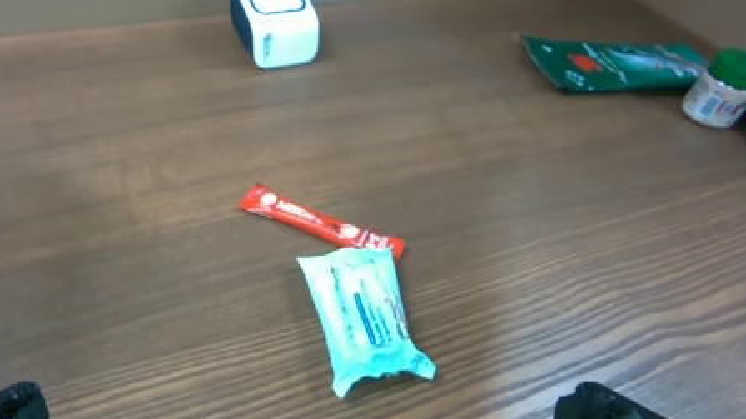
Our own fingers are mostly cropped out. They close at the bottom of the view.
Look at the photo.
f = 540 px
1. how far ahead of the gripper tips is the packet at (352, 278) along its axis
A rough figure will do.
~30 cm
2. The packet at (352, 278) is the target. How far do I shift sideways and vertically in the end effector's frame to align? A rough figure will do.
right by 3 cm; down by 16 cm
